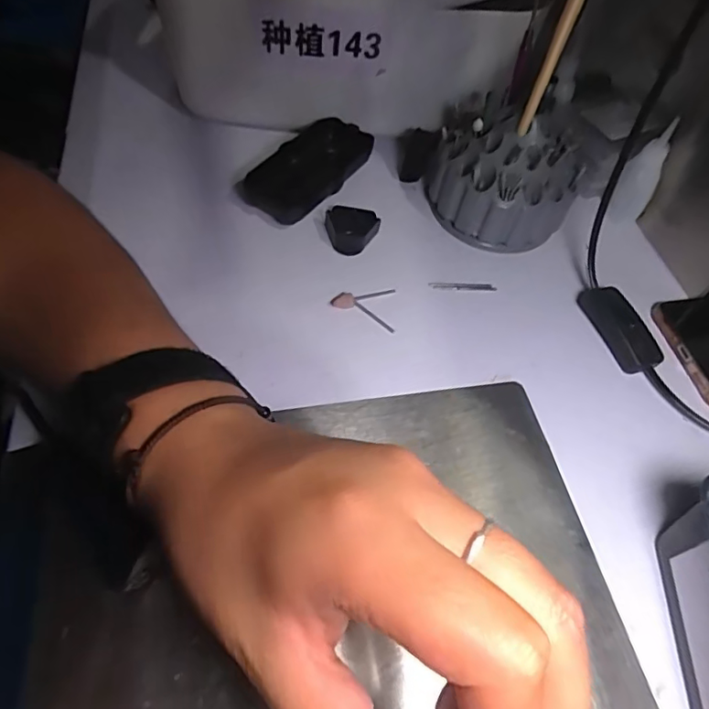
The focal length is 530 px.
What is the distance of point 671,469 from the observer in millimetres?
319

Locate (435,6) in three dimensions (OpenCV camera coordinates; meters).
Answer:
(0.055, -0.237, 0.346)

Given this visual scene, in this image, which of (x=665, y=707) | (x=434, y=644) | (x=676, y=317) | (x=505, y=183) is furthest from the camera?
(x=676, y=317)

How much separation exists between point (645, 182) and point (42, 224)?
1.333ft

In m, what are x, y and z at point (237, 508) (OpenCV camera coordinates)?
(-0.035, 0.045, 0.163)

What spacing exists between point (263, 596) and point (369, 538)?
42 mm

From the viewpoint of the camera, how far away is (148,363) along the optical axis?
0.739 ft

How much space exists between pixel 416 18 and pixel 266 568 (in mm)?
357

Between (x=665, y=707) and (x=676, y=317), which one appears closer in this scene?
(x=665, y=707)

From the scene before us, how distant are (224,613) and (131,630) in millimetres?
123

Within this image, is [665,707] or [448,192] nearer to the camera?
[665,707]

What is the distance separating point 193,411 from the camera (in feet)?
0.686

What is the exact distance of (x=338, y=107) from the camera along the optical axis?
1.351 feet

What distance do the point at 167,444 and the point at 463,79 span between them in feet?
1.143

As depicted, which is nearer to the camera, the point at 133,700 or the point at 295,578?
the point at 295,578

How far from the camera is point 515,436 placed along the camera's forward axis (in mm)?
317

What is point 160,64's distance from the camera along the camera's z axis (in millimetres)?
443

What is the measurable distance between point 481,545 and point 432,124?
1.238 ft

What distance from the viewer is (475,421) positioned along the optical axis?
319 mm

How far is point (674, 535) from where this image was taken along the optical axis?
28.1 centimetres

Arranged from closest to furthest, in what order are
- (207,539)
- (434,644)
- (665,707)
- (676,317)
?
(434,644)
(207,539)
(665,707)
(676,317)

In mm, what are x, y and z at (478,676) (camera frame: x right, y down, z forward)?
(27, 69, 124)

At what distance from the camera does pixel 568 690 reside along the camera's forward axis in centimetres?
14.3
